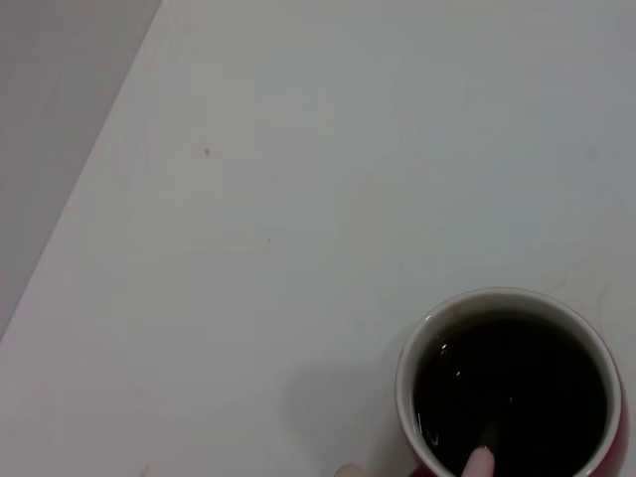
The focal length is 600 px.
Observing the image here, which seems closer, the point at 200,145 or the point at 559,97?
the point at 559,97

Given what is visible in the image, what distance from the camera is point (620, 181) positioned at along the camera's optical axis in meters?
0.335

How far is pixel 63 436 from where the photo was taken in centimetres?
38.6

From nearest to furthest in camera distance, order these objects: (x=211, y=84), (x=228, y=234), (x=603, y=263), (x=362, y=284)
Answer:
(x=603, y=263)
(x=362, y=284)
(x=228, y=234)
(x=211, y=84)

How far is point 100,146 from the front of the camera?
0.490 metres

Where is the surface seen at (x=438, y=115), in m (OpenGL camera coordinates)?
(0.083, 0.081, -0.394)

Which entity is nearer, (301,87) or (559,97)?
(559,97)

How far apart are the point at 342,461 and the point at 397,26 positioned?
0.979ft

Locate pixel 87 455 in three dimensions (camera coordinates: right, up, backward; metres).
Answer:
(-0.136, -0.131, -0.374)

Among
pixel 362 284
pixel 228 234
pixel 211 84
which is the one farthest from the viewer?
pixel 211 84

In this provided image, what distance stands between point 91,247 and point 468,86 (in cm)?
28.8

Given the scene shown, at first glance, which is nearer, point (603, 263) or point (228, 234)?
point (603, 263)

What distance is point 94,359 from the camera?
403 mm

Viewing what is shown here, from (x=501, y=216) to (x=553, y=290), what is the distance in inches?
2.06

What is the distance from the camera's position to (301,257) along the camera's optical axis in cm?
38.3

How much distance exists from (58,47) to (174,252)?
17.4 centimetres

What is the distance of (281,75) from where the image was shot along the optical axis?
45.7 cm

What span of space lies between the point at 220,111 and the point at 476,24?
0.194 m

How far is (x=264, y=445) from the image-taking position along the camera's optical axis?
339 mm

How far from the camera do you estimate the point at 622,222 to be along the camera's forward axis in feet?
1.066

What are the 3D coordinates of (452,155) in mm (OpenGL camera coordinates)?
(88, 53, -377)

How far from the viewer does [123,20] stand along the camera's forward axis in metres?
0.503

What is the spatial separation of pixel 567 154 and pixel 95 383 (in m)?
0.323
